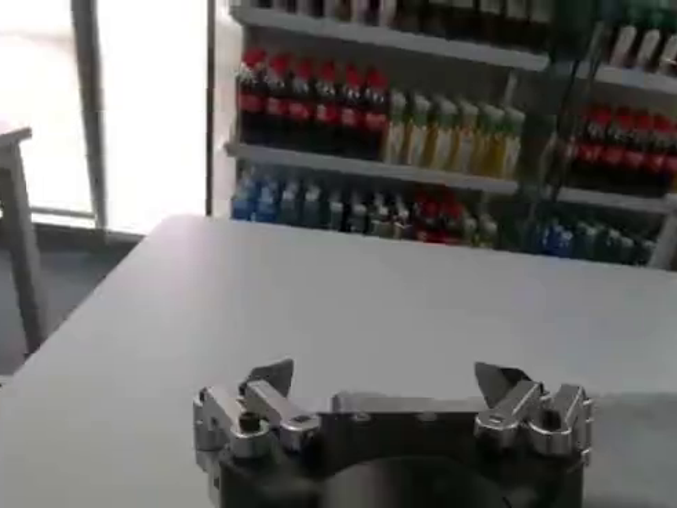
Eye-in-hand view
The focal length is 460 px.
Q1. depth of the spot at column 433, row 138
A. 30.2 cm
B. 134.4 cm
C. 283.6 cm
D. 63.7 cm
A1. B

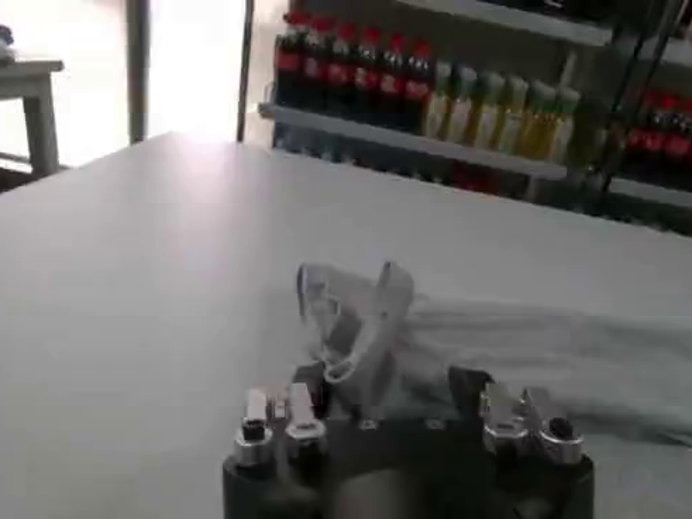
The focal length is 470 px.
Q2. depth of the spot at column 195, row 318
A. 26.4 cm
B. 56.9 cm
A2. A

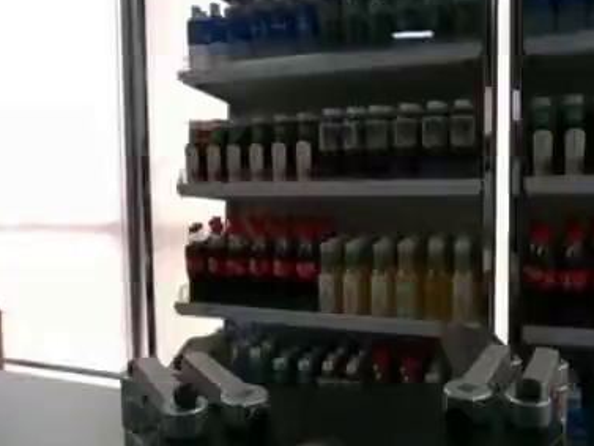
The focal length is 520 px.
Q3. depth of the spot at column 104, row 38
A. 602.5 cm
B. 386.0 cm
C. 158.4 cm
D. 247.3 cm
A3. D

